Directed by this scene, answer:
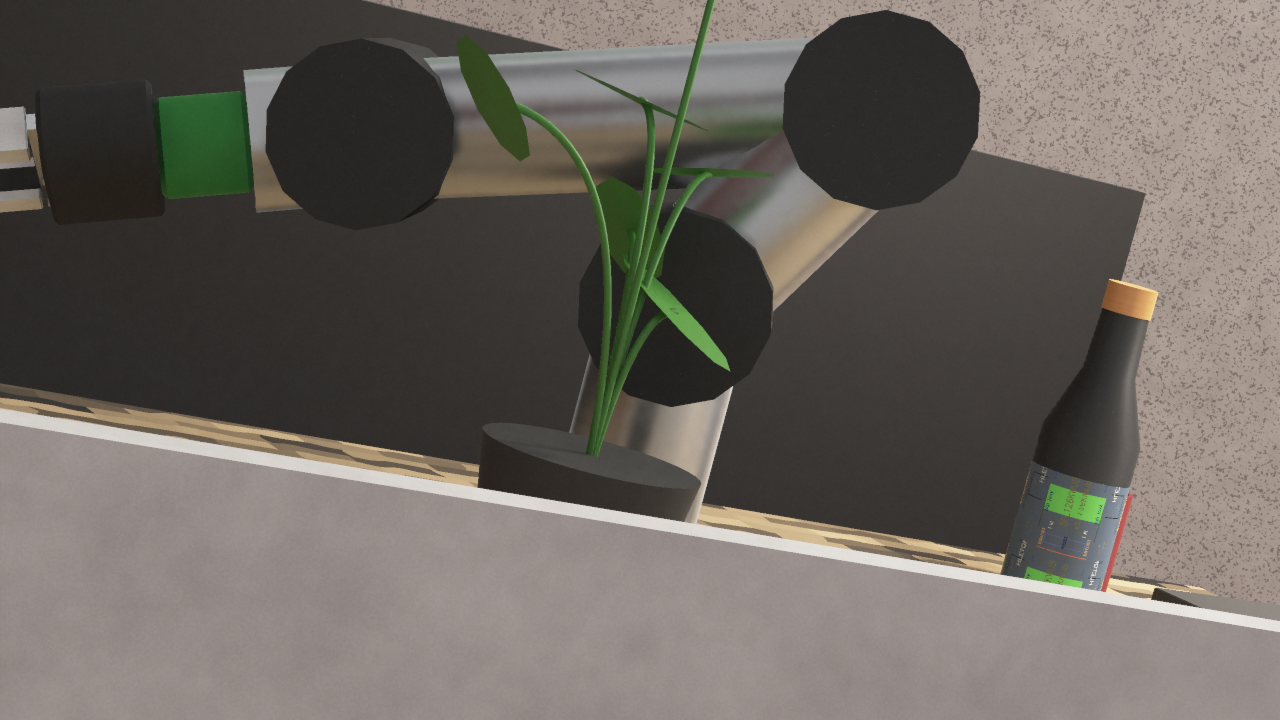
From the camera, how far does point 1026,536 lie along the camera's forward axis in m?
1.835

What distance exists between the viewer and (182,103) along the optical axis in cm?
172.6

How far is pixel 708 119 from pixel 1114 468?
34.6 cm

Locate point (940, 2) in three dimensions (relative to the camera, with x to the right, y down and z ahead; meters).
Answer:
(0.533, -0.634, 5.484)

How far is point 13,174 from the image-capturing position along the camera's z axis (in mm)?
1758

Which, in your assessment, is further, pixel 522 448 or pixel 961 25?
pixel 961 25

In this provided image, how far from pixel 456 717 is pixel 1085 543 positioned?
93.1 centimetres

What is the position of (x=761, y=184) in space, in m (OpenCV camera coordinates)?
(0.065, -0.094, 1.656)

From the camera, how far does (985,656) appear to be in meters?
1.034

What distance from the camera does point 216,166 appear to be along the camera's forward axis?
1.721 meters

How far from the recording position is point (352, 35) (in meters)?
2.147

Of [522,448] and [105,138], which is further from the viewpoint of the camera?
[105,138]

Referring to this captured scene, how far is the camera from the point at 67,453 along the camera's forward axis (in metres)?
0.875

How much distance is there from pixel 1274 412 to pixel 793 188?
398.6 cm

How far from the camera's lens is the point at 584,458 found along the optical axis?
4.954 ft

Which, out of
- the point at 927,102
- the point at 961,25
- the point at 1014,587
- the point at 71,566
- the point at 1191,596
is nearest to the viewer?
the point at 71,566

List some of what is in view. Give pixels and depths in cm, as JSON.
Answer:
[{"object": "bottle", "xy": [1085, 455], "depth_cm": 181.7}]

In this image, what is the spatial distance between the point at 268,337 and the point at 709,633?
1.223 metres
